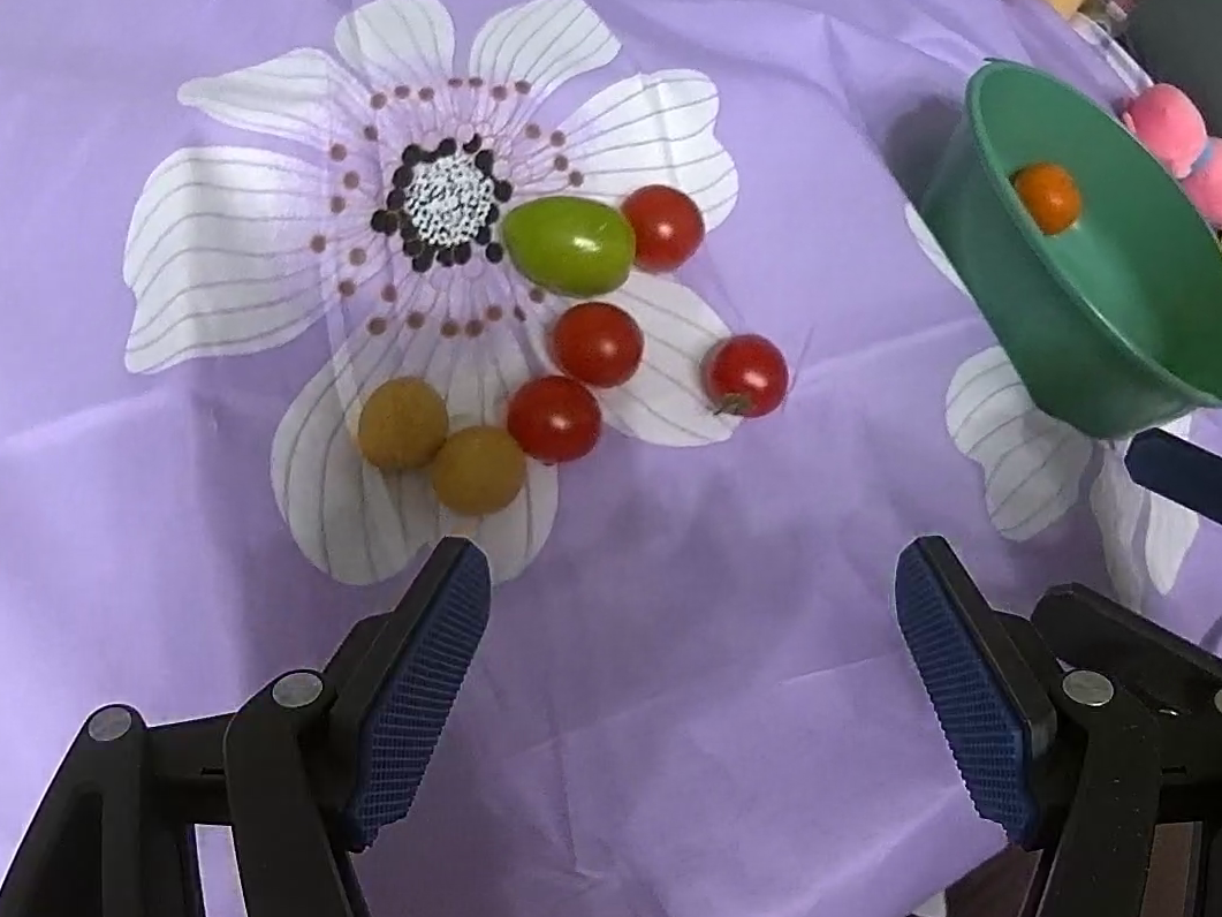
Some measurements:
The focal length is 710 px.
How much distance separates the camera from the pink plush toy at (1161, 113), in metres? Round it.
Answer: 0.56 m
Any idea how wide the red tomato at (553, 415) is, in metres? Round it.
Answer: 0.03 m
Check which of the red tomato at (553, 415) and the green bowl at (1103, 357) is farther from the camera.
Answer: the green bowl
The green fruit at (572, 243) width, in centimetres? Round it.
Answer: 3 cm
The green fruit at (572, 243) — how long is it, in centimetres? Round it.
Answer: 5 cm
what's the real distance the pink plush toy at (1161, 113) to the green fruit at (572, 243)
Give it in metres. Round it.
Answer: 0.63 m
